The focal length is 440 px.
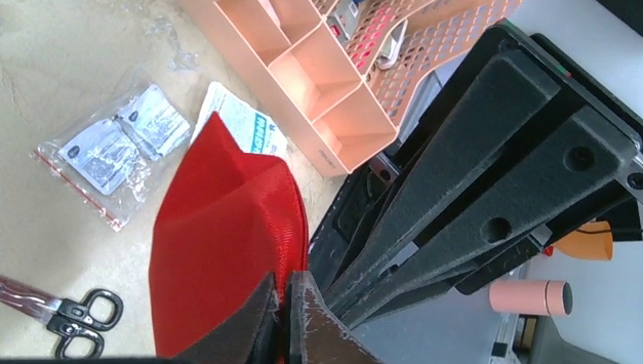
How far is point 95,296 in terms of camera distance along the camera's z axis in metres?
0.347

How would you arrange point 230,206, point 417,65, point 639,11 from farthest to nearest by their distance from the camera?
point 417,65
point 230,206
point 639,11

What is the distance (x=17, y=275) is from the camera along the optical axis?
1.023 feet

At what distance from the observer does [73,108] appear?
35.7 cm

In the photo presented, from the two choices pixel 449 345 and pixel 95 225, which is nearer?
pixel 95 225

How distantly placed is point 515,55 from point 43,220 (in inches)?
13.36

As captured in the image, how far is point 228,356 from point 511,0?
2.108 ft

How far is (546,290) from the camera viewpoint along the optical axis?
80.0 cm

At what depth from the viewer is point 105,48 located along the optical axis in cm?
38.3

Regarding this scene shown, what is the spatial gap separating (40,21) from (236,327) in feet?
1.185

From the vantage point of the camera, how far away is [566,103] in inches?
5.49

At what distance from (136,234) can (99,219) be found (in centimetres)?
3.4

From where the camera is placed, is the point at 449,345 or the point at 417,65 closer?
the point at 417,65

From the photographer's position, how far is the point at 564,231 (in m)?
0.171

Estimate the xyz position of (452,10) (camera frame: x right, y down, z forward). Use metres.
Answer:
(0.192, -0.250, 0.661)

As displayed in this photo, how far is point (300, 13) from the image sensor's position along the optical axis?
0.467m

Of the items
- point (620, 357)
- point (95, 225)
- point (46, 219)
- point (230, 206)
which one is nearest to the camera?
point (230, 206)

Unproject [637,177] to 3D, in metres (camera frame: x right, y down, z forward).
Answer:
(0.101, -0.001, 0.142)

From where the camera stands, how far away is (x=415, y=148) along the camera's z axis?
196 mm

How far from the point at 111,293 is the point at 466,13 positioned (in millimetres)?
581

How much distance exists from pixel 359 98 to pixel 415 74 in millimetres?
139

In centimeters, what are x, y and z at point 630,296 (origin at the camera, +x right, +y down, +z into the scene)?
(159.0, 59.2, 224.4)
